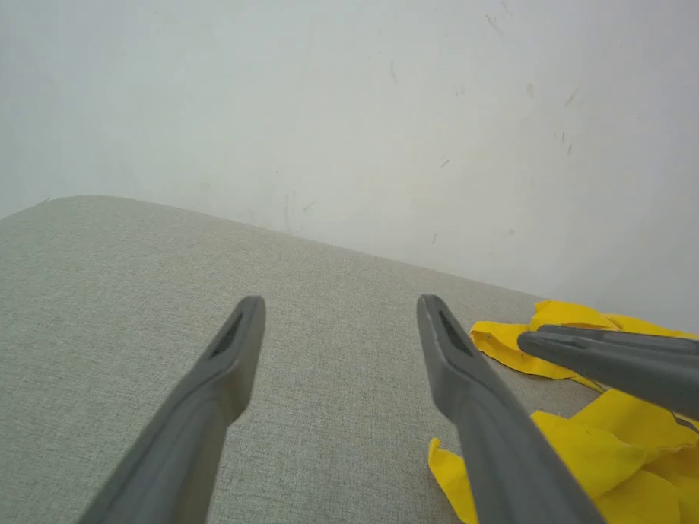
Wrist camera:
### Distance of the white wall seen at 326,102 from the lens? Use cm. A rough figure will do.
Approx. 55 cm.

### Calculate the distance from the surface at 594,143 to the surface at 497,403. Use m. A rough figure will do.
Approx. 0.62 m.

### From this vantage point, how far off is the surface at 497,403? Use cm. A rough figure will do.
Approx. 7 cm.

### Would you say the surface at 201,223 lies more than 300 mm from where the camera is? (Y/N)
Y.

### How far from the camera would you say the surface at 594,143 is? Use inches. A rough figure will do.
Approx. 22 in.

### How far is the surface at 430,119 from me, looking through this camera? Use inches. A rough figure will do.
Approx. 22 in.

